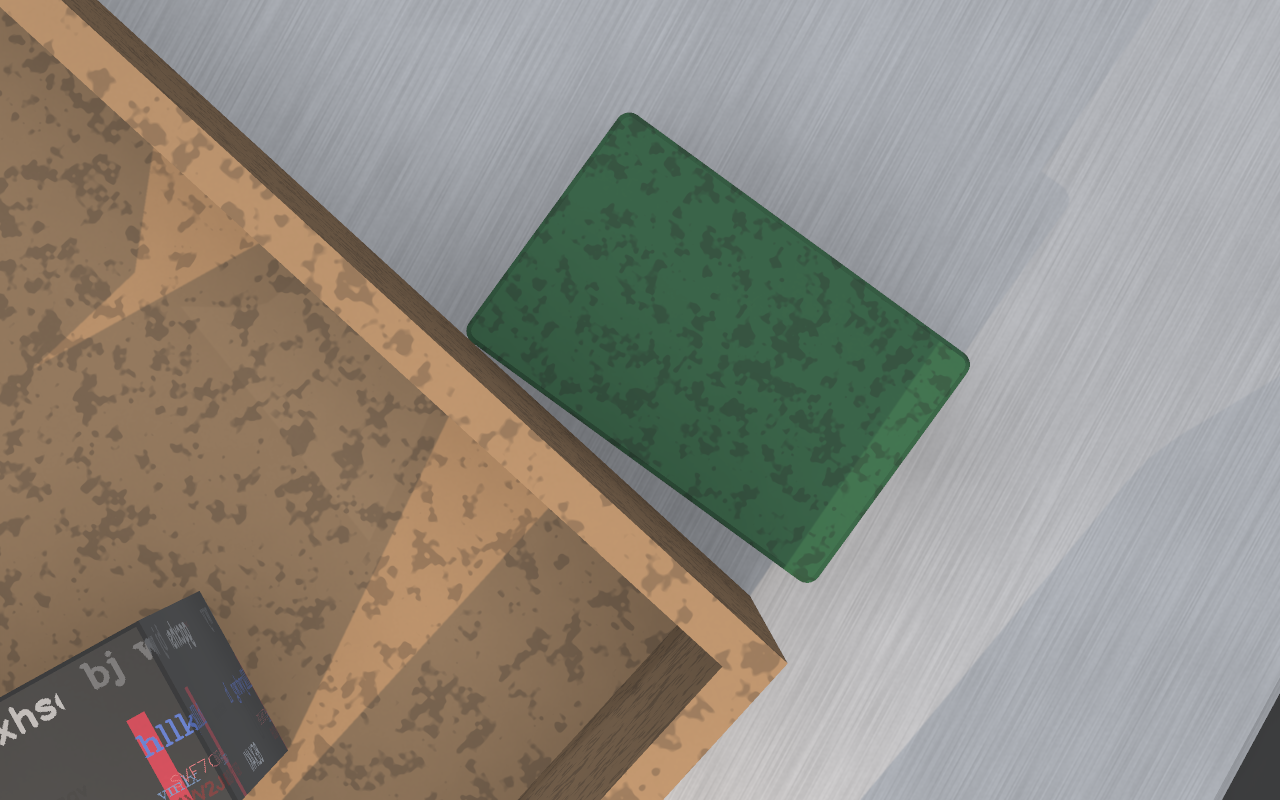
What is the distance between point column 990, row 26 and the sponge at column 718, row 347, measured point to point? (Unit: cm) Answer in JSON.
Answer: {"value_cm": 10}
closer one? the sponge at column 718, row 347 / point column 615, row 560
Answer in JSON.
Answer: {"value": "point column 615, row 560"}
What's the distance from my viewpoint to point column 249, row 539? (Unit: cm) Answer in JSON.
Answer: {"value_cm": 71}
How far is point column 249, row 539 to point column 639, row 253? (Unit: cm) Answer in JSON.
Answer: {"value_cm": 11}
